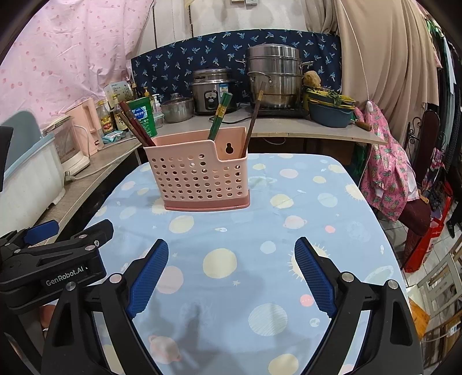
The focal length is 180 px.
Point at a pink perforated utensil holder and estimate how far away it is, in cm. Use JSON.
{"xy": [199, 176], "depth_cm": 31.2}
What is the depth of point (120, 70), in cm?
81.4
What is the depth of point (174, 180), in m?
0.323
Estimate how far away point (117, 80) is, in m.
0.846
